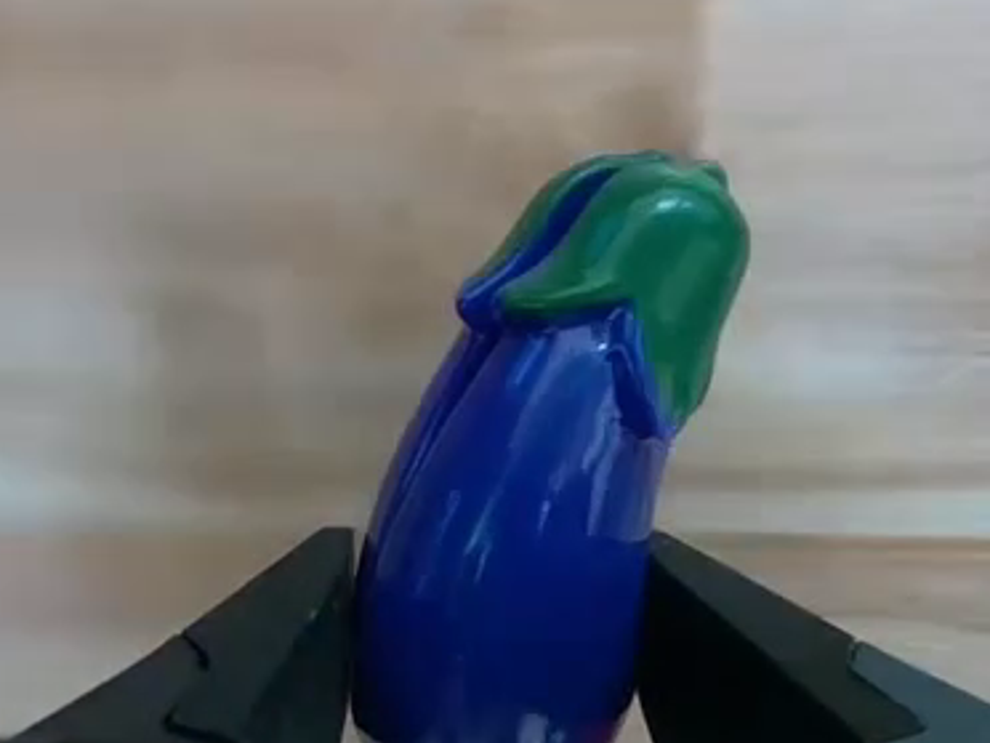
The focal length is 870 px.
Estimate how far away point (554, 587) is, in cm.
8.5
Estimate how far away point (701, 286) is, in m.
0.08
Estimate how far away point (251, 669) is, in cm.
6.7
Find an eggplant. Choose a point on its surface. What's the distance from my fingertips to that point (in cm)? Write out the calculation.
Where the fingertips would meet: at (507, 574), depth ≈ 11.0 cm
Eggplant: at (501, 579), depth ≈ 8.4 cm
Forward = object depth - fingertip depth = 8.4 - 11.0 = -2.6 cm
Right of the fingertips ≈ -0.3 cm
Down from the fingertips ≈ -0.4 cm
Straight-line distance = √(forward² + right² + down²) = √((-2.6)² + (-0.3)² + (-0.4)²) = 2.6 cm
